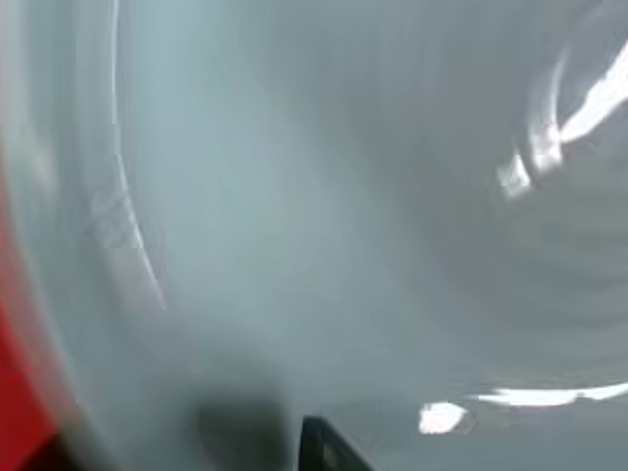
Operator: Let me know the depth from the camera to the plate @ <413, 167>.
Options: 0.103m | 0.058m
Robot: 0.103m
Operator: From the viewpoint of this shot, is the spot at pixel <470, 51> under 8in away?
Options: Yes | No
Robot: Yes
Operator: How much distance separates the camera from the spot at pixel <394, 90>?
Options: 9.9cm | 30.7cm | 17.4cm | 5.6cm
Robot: 9.9cm
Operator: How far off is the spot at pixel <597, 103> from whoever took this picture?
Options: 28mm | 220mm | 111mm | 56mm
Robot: 111mm
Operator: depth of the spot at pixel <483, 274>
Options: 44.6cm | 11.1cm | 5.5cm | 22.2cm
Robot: 11.1cm
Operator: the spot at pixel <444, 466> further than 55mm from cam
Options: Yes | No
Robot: Yes
